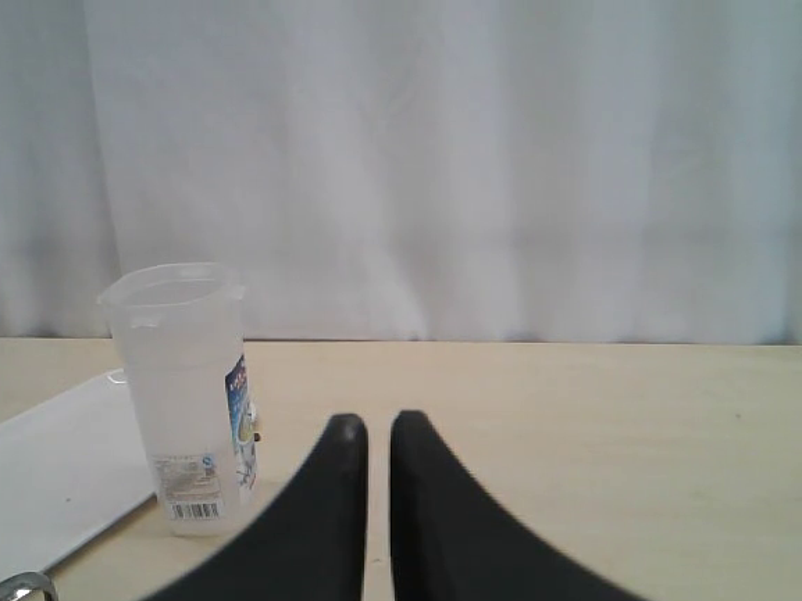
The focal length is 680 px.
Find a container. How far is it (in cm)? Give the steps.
Pixel: (184, 390)
Edge pixels: (163, 266), (238, 523)
Span in pixels = √((238 − 163)² + (523 − 266)²) = 268 px
Physical span ≈ 17.4 cm
Distance from the camera = focal length × physical span ÷ span in pixels = 680 × 17.4 ÷ 268 = 44.1 cm
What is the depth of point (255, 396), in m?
0.63
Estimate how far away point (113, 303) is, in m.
0.39
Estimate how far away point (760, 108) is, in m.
0.58
